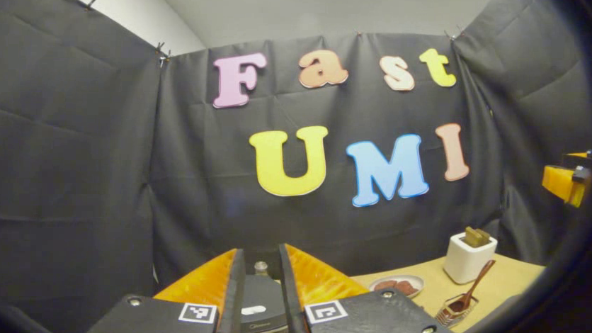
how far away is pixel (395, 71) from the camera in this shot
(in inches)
39.5
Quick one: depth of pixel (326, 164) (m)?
0.958
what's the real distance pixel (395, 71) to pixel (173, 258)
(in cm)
154.5
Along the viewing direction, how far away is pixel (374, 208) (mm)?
907
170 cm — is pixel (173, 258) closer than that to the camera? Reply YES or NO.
YES.
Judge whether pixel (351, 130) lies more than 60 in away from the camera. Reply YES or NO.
NO.
